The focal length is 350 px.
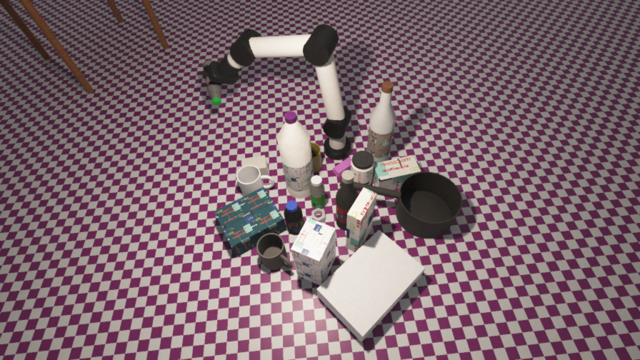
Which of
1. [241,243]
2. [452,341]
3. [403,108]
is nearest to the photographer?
[452,341]

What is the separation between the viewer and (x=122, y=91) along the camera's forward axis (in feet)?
4.702

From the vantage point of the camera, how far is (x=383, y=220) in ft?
3.389

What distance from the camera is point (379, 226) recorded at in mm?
1021

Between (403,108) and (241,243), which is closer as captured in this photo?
(241,243)

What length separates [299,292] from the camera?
0.918 metres

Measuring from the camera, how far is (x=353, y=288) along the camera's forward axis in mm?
859

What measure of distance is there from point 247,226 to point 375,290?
38.0 cm

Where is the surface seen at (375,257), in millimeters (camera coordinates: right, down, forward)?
(143, 200, 903)

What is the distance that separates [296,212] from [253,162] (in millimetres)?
263

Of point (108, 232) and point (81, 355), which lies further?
point (108, 232)

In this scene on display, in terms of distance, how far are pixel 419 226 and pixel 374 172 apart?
0.716 ft

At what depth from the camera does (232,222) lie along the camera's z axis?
0.972 metres

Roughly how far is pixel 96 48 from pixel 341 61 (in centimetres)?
114.2

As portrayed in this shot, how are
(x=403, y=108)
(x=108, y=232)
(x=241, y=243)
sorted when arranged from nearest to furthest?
(x=241, y=243) < (x=108, y=232) < (x=403, y=108)

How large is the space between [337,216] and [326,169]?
0.221m

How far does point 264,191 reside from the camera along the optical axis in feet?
3.373

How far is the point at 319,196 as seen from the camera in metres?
1.001

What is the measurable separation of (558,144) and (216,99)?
1.147 meters

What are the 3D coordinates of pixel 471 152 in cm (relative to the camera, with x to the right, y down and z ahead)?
(50.8, -9.2, 117.0)

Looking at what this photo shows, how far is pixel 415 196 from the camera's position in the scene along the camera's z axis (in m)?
1.072

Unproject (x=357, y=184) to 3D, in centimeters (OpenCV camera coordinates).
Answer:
(10.4, 1.3, 97.0)
